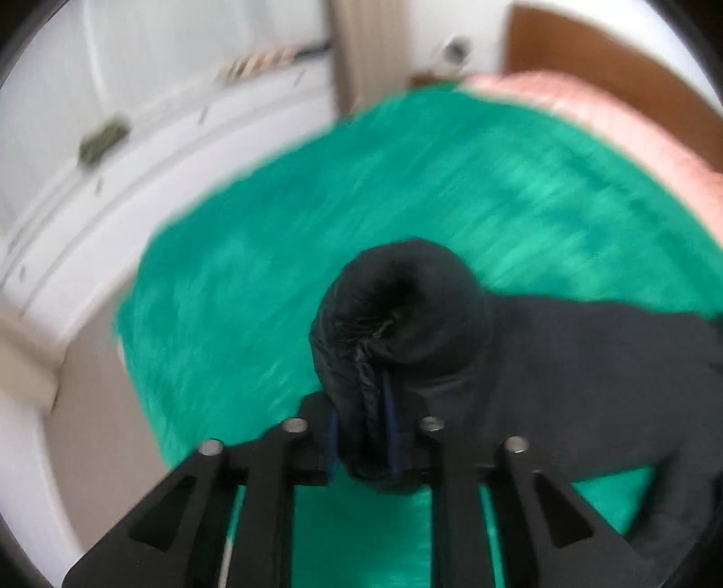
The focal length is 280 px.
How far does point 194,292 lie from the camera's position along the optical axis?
0.901 ft

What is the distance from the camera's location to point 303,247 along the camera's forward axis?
0.938 ft

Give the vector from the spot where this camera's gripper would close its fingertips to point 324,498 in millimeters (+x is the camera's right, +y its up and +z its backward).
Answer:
(-21, -96, -16)

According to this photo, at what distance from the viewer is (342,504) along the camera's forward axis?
14.3 cm

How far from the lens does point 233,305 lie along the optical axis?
0.830ft

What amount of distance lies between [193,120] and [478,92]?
1.351 meters

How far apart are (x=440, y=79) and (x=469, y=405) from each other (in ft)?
6.083

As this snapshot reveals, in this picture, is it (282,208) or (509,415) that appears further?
(282,208)

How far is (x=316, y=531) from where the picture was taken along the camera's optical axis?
0.431 ft

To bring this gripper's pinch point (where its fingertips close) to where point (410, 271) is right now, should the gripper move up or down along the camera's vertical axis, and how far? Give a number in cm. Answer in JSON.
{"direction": "up", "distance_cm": 4.4}

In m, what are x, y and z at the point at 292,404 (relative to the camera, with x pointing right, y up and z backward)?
(-0.047, -0.077, -0.189)

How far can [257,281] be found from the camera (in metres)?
0.267

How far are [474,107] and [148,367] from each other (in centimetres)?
84.9

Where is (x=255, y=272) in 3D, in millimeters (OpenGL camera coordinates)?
(-105, 26, -275)

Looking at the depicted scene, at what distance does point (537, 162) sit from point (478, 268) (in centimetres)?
31.3

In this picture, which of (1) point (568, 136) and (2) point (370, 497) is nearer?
(2) point (370, 497)

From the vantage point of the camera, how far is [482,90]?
77.4 centimetres

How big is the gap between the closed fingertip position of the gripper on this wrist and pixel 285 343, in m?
0.106

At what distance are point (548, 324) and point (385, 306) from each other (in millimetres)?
166

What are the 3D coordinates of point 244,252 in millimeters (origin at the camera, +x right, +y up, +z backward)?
(-129, 52, -300)

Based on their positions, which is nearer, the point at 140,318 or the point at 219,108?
the point at 140,318

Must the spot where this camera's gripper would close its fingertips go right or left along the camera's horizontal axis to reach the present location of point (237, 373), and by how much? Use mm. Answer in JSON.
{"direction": "left", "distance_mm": 98}

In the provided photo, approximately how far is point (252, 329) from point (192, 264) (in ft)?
0.514

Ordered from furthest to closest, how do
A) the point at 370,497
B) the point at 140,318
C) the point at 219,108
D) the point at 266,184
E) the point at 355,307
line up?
the point at 219,108 → the point at 266,184 → the point at 140,318 → the point at 370,497 → the point at 355,307

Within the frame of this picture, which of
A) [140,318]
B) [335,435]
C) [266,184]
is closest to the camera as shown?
[335,435]

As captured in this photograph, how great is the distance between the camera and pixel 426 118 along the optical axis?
51.8 cm

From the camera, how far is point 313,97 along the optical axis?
4.459 ft
